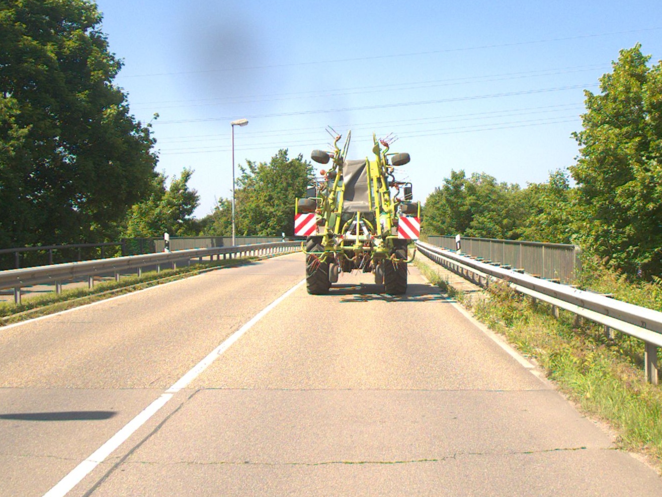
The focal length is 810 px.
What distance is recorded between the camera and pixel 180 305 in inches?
599

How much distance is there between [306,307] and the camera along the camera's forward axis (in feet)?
49.4

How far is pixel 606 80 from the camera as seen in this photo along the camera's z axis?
18.5 metres

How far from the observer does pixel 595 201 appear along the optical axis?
18.1 metres

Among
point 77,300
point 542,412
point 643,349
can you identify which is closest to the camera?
point 542,412

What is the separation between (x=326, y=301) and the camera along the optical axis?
16217 millimetres

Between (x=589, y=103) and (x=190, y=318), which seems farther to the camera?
(x=589, y=103)

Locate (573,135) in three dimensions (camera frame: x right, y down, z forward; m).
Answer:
(5.62, -2.49, 18.54)

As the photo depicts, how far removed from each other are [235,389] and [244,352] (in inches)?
85.3

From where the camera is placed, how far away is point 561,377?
25.5ft

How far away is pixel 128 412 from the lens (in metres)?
6.56

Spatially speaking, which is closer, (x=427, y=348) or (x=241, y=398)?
(x=241, y=398)

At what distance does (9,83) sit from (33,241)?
582cm

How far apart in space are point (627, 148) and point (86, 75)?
1990cm

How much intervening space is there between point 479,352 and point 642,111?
10420 millimetres

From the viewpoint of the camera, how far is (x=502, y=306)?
12.1 m

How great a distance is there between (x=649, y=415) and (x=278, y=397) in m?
3.05

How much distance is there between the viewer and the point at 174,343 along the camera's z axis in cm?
1032

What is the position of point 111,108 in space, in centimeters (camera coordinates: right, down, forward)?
(-776, -473, 2912)

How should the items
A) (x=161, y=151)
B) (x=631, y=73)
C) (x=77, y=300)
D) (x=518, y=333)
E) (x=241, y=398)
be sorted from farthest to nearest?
(x=161, y=151)
(x=631, y=73)
(x=77, y=300)
(x=518, y=333)
(x=241, y=398)

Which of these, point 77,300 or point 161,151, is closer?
point 77,300

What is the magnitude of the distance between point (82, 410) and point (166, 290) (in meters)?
12.7

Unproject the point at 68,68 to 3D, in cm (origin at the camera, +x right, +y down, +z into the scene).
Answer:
(-942, -616, 2949)
